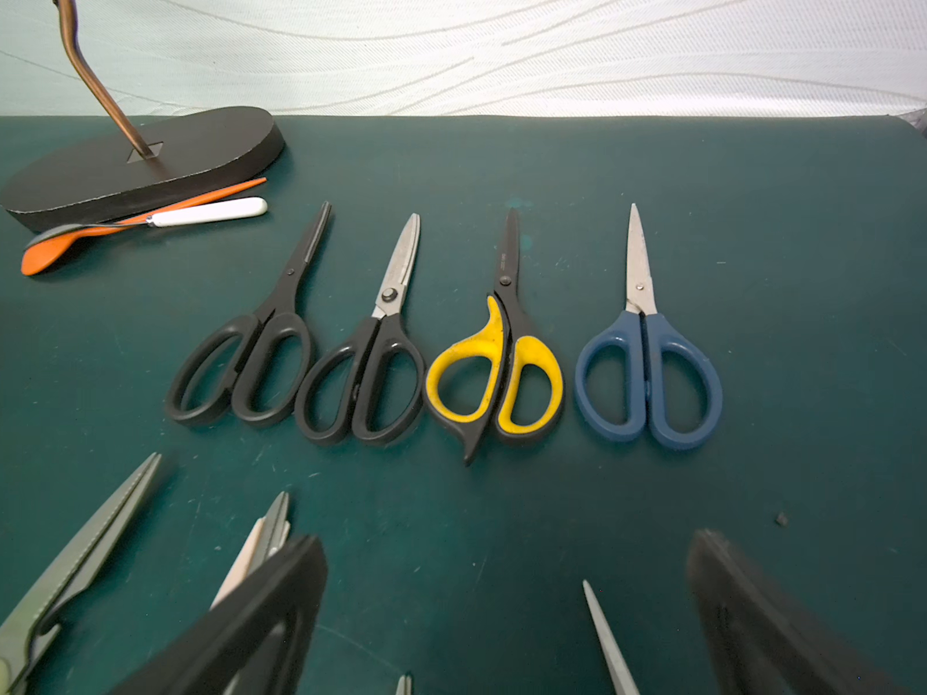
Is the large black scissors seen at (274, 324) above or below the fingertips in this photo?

above

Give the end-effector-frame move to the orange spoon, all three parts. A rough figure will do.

left 0.34 m; up 0.01 m; forward 0.22 m

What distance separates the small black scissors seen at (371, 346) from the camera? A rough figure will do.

about 0.22 m

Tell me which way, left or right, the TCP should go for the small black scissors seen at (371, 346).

left

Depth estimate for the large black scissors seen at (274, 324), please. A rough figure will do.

about 0.23 m

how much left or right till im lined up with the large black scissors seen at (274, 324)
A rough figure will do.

left 0.13 m

